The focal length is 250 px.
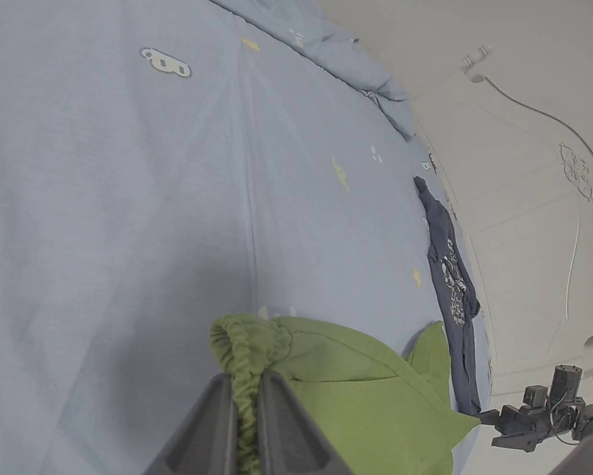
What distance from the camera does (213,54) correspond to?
239 mm

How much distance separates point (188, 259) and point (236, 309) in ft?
0.142

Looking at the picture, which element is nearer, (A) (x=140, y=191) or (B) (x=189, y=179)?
(A) (x=140, y=191)

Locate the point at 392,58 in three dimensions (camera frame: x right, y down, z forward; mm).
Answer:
(631, -1089, 1330)

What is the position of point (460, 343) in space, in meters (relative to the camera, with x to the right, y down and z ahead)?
(0.379, 0.229, 0.494)

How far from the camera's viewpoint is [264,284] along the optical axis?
0.566ft

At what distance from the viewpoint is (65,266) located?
86 millimetres

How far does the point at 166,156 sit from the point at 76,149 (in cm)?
5.9

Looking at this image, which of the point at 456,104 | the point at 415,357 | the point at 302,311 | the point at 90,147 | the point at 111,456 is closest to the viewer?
the point at 111,456

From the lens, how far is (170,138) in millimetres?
158

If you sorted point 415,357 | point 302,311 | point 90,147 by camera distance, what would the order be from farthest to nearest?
point 415,357
point 302,311
point 90,147

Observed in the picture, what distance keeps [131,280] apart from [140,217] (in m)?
0.038

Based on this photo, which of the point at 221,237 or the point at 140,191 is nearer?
the point at 140,191

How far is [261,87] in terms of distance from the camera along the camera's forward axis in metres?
0.278

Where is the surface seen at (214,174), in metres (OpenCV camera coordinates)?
(-0.060, -0.047, 0.175)

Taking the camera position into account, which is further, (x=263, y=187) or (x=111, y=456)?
(x=263, y=187)

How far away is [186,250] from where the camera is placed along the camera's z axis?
0.454 feet

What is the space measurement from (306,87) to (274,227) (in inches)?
11.81

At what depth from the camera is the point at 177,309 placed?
0.400 ft

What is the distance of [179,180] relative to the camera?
0.499ft

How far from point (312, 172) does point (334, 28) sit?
0.552 m

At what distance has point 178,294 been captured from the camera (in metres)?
0.125

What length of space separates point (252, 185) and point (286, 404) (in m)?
0.166
